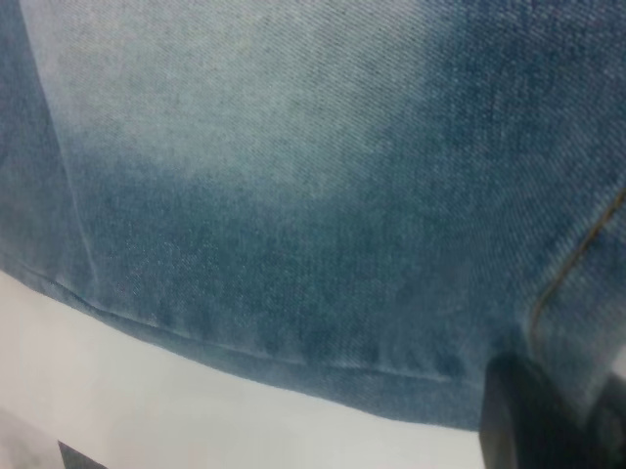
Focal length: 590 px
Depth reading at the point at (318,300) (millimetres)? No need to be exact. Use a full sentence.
From the viewpoint of this photo, the point at (318,300) is 180 millimetres away.
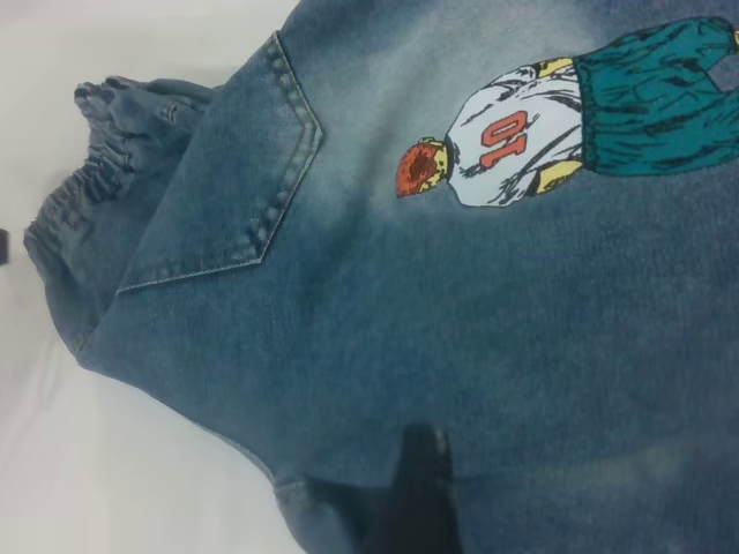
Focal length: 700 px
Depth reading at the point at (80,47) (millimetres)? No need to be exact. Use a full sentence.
From the viewpoint of this photo, the point at (80,47) is 567 millimetres away.
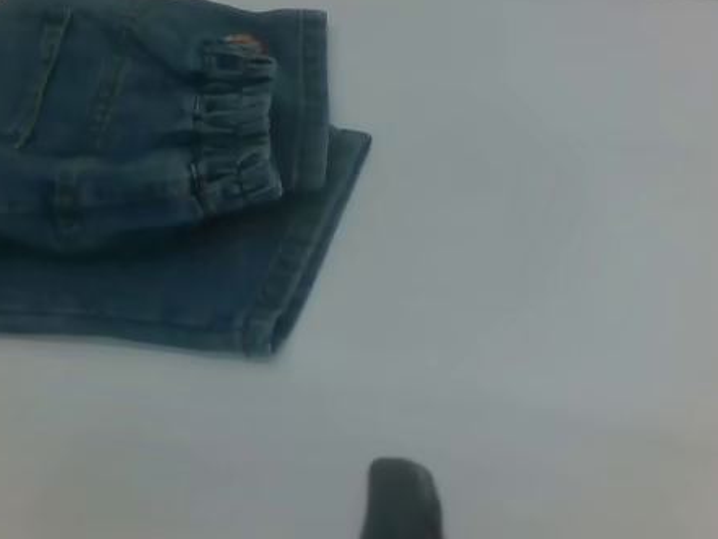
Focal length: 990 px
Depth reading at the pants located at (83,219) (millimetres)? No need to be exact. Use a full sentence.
From the viewpoint of this photo, the pants located at (83,219) is 516 millimetres away.
